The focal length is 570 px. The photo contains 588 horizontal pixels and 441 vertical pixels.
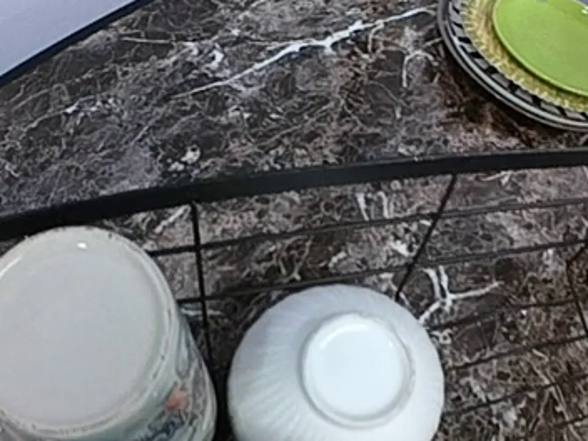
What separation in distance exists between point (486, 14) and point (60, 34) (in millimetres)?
394

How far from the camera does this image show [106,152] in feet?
1.344

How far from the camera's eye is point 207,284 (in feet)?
1.196

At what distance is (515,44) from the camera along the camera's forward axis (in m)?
0.474

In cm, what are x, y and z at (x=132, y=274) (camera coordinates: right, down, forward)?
(-5.3, 1.8, 18.4)

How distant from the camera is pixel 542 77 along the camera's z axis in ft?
1.465

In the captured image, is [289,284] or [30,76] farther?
[30,76]

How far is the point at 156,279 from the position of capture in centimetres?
18.4

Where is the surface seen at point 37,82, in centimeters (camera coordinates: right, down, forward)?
(-21.3, -12.0, 44.1)

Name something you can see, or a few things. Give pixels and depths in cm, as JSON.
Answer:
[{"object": "patterned mug", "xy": [81, 359], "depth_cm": 16.9}, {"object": "dish rack", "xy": [299, 182], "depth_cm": 23.1}, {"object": "white bowl", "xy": [338, 390], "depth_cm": 24.8}]

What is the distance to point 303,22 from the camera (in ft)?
1.669

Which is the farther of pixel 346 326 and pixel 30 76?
pixel 30 76

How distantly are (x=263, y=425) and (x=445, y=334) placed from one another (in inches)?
6.17

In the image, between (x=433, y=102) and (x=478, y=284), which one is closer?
(x=478, y=284)

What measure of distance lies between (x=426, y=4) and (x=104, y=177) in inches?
14.29

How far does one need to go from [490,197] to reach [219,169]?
8.13 inches

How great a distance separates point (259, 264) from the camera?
14.80 inches

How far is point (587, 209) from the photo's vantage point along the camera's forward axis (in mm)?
436
